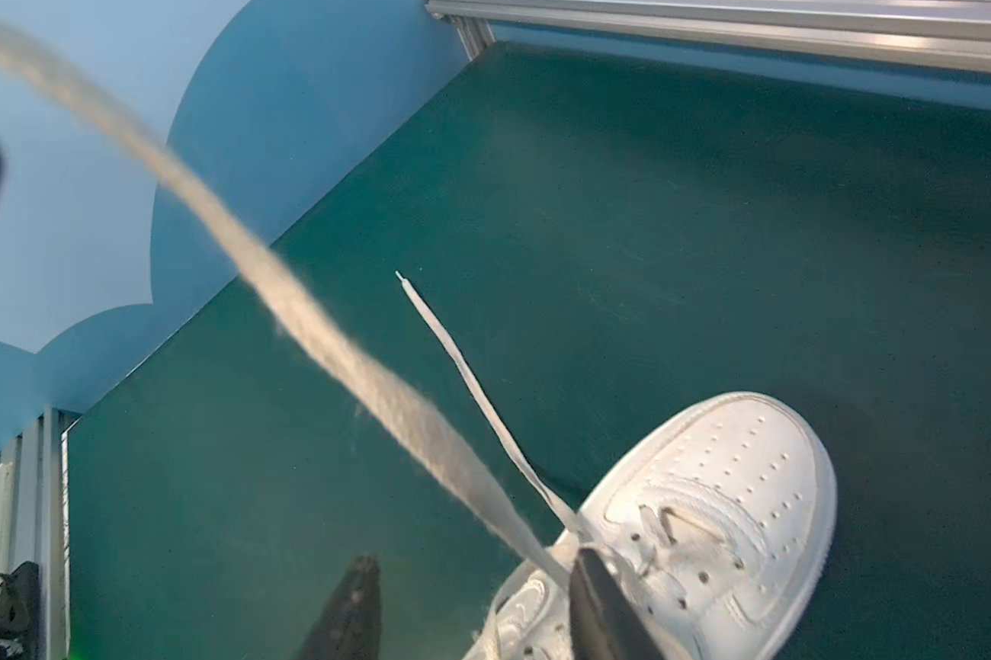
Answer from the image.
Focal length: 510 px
The along-axis distance from the fingertips to the white sneaker at [707, 519] works out to 8.5 centimetres.
The TCP must translate sideways to align with the white sneaker at [707, 519], by 10.2 centimetres right.
